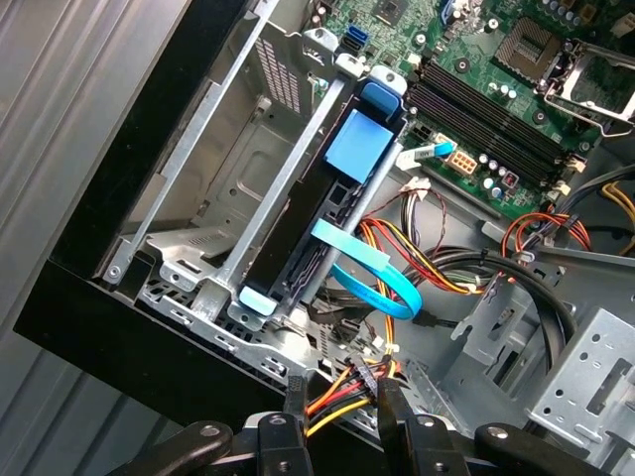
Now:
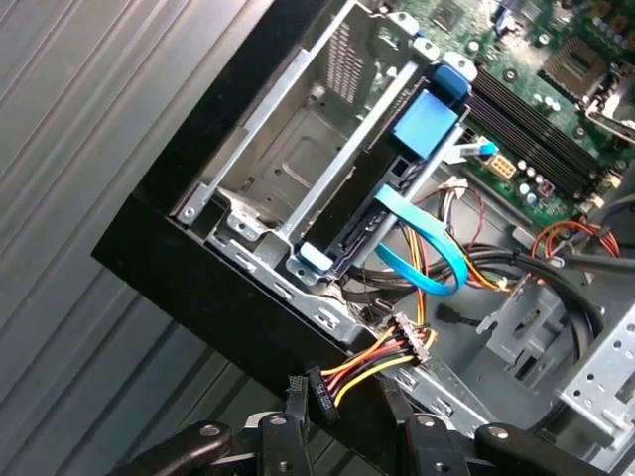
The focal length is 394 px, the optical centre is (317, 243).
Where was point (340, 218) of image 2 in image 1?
[281, 255]
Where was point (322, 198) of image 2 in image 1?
[261, 235]
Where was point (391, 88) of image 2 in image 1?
[319, 111]
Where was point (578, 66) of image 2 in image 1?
[532, 49]
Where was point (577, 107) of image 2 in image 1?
[535, 92]
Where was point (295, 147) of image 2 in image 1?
[248, 163]
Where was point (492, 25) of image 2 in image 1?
[437, 15]
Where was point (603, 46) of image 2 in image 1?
[555, 24]
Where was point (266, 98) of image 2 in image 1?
[181, 140]
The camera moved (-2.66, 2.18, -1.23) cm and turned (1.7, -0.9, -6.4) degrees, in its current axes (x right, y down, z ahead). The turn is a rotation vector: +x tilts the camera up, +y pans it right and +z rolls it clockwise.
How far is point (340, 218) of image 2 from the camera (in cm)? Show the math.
Same point in image 1: (281, 255)
Lens distortion: small
With the camera's turn undone = (281, 255) rotated by (-1.7, 0.9, 6.4) degrees = (285, 263)
Disparity in x = 285 − 340 = -55 px
Pixels from centre = 285 − 317 = -32 px
Depth = (focal length × move right − pixels from centre × move ahead) ÷ disparity = (394 × (-2.66) − (-32) × (-1.23)) ÷ (-55) = (-1048.04 − 39.36) ÷ (-55) = -1087.4 ÷ (-55) = 19.8 cm
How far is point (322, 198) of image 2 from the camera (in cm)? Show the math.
Same point in image 1: (261, 235)
Lens distortion: small
With the camera's turn undone = (261, 235) rotated by (-1.7, 0.9, 6.4) degrees = (268, 241)
Disparity in x = 268 − 322 = -54 px
Pixels from centre = 268 − 317 = -49 px
Depth = (focal length × move right − pixels from centre × move ahead) ÷ disparity = (394 × (-2.66) − (-49) × (-1.23)) ÷ (-54) = (-1048.04 − 60.27) ÷ (-54) = -1108.31 ÷ (-54) = 20.5 cm
